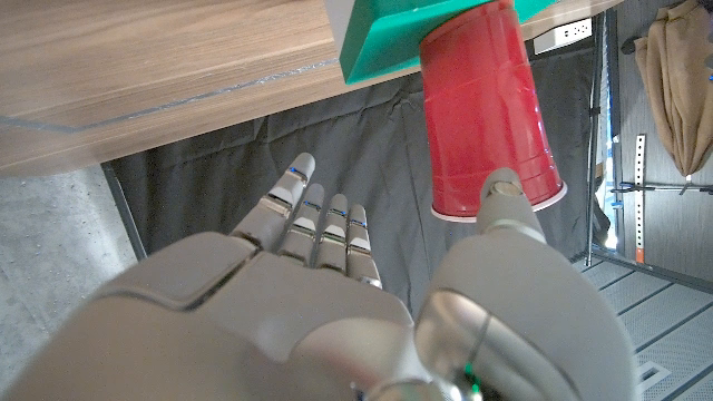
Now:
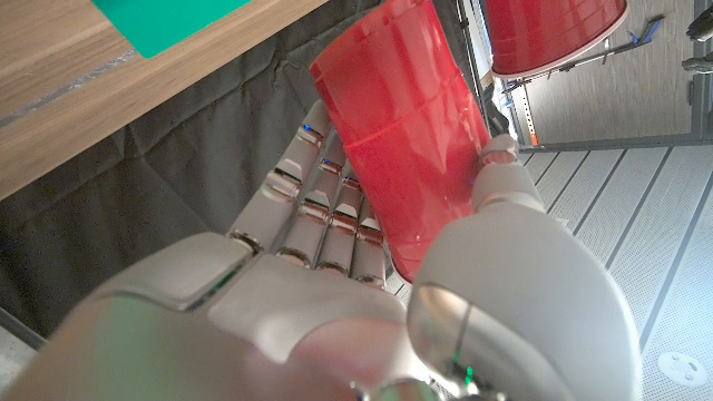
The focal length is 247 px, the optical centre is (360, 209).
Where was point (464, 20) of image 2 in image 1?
[595, 108]
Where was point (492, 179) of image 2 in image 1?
moved
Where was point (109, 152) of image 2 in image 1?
[247, 131]
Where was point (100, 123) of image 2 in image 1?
[254, 109]
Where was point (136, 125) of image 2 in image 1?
[273, 117]
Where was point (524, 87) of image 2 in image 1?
[642, 193]
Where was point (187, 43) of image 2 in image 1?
hidden
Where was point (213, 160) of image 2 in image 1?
[317, 165]
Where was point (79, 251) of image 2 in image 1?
[197, 200]
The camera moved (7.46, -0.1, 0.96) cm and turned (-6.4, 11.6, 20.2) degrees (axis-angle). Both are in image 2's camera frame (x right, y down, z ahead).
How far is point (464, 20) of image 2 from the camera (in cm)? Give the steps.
In image 1: (595, 108)
Lens distortion: small, but non-square pixels can throw off triangulation
Depth by eye ≈ 101.5 cm
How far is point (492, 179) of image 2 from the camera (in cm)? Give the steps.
In image 1: it moved, so can't triangulate
Depth by eye ≈ 9.3 cm
